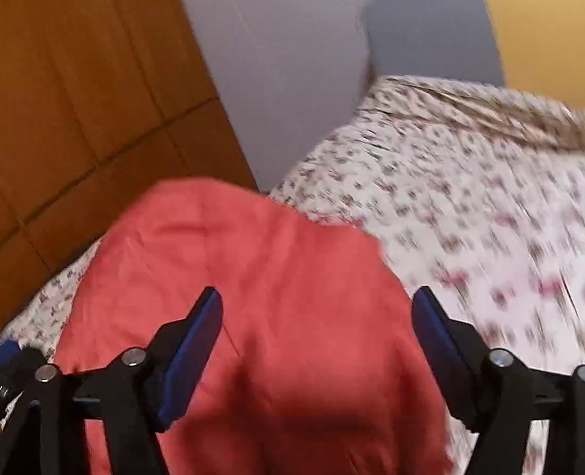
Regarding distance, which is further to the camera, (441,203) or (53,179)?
(53,179)

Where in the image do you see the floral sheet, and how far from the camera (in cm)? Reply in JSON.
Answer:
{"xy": [555, 227], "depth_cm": 26.9}

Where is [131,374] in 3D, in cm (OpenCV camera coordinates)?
(-3.9, 3.4, 6.7)

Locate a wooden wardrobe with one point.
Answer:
(22, 93)

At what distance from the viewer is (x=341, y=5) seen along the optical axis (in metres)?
1.007

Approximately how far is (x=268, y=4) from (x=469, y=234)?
1.315 m

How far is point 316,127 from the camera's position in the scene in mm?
1430

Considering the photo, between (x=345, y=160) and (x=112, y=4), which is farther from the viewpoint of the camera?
(x=112, y=4)

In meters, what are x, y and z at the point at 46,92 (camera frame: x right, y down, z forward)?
(-0.924, -0.502, 0.862)

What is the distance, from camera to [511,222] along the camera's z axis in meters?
0.306

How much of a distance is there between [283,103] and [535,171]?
47.82 inches

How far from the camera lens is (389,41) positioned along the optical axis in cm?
77.7

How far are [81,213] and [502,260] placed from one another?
126.2 cm

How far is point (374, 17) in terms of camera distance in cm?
77.3

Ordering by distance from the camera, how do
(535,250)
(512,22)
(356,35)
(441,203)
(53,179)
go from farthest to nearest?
(356,35) → (53,179) → (512,22) → (441,203) → (535,250)

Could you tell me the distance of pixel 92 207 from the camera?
1.082 m

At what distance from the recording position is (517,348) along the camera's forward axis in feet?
0.663

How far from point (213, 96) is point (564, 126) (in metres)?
1.558

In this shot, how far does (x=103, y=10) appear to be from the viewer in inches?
38.34
